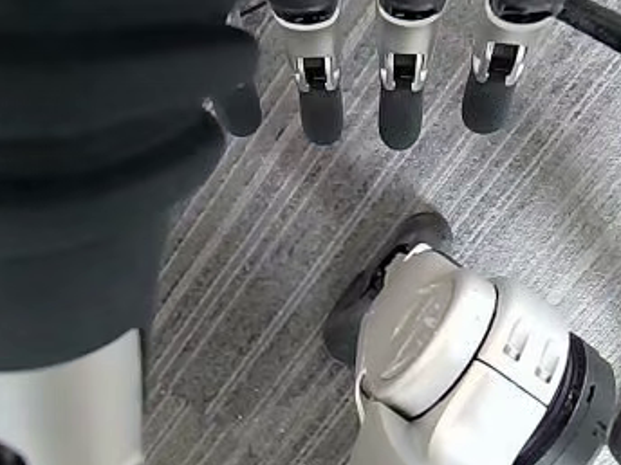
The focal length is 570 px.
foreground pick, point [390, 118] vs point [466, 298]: point [390, 118]
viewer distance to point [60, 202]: 53 mm
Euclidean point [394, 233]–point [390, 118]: 355 mm
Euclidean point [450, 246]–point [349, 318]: 121 mm
